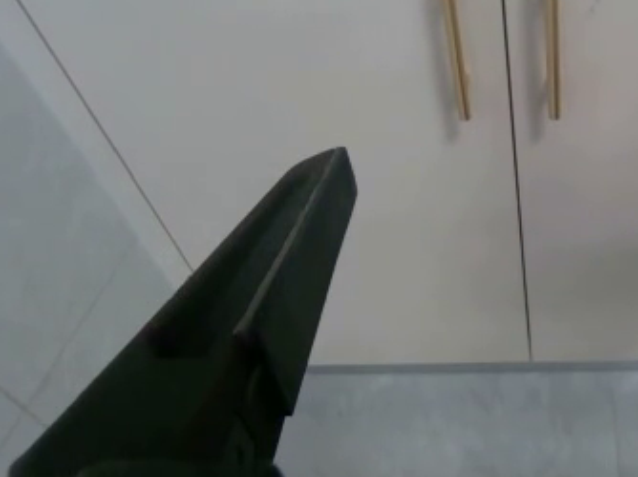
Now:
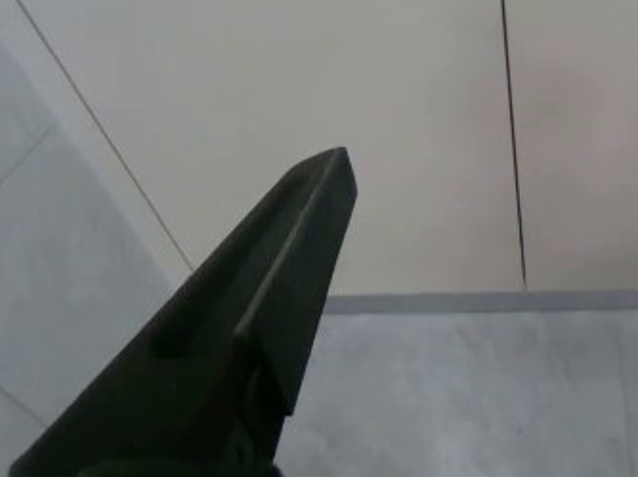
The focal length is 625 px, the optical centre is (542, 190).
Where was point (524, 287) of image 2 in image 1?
[530, 357]
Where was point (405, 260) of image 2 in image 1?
[427, 338]
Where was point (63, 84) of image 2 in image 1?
[146, 210]
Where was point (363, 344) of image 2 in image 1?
[387, 402]
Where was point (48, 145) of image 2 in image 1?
[129, 256]
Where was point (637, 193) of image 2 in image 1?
[628, 289]
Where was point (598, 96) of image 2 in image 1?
[594, 219]
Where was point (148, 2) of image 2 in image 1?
[222, 154]
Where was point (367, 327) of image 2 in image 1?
[390, 386]
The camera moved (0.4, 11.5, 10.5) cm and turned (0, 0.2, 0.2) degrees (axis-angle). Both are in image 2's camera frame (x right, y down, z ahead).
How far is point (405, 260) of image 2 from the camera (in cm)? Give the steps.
Same point in image 1: (427, 338)
Lens distortion: small
With the camera's turn undone = (427, 338) rotated by (0, -0.2, -0.2) degrees = (425, 339)
Parallax in y = 339 − 260 = 79 px
Pixels from centre = 339 − 190 = 149 px
Depth = (focal length × move down − pixels from centre × move ahead) / parallax = (625 × 11.5 − 149 × 10.5) / 79 = (7187.5 − 1564.5) / 79 = 5623 / 79 = 71.2 cm
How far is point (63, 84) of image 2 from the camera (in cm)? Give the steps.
Same point in image 1: (146, 210)
Lens distortion: too large to triangulate
Depth by eye ≈ 54.2 cm
